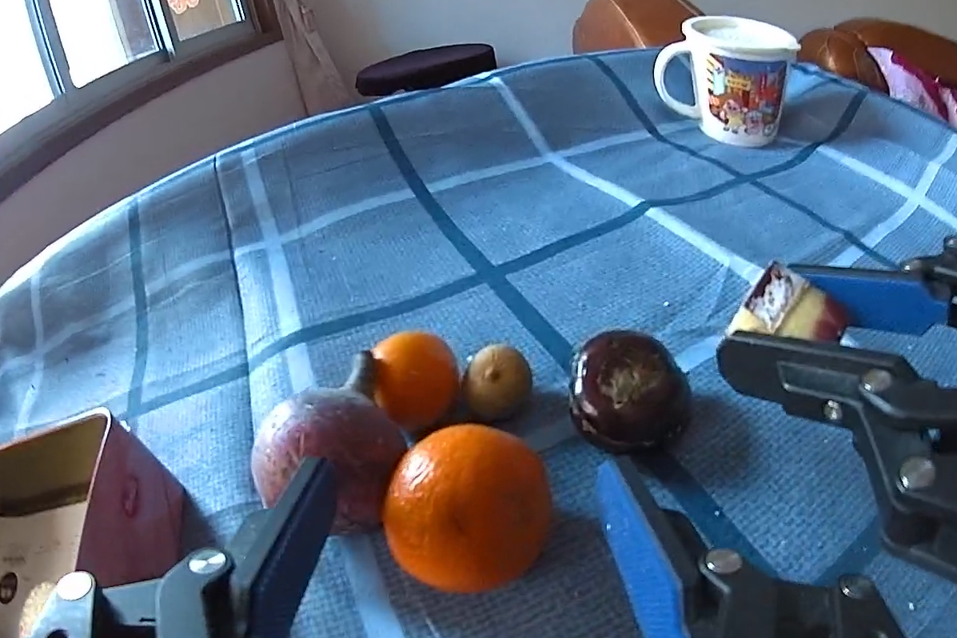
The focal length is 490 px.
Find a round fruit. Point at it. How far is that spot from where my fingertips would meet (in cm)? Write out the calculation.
Where the fingertips would meet: at (464, 466), depth: about 13.1 cm
Round fruit: at (468, 500), depth: about 11.2 cm
Forward = object depth - fingertip depth = 11.2 - 13.1 = -1.9 cm
Right of the fingertips: about 0.1 cm
Down from the fingertips: about 0.4 cm
Total distance = sqrt(forward^2 + right^2 + down^2) = sqrt((-1.9)^2 + 0.1^2 + 0.4^2) = 1.9 cm
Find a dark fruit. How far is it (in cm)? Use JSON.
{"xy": [628, 389], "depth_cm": 14.7}
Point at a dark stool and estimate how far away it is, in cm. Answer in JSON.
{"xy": [428, 68], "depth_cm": 172.7}
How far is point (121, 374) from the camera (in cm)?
24.1
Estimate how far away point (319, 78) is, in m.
2.007
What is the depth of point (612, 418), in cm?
14.5
